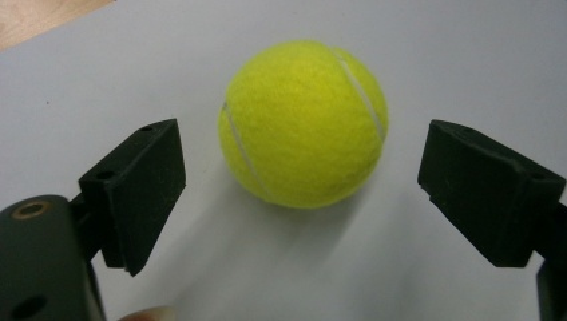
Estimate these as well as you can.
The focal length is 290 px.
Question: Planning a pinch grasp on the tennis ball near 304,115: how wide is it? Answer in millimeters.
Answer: Approx. 58 millimetres

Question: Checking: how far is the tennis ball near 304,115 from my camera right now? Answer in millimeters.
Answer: Approx. 89 millimetres

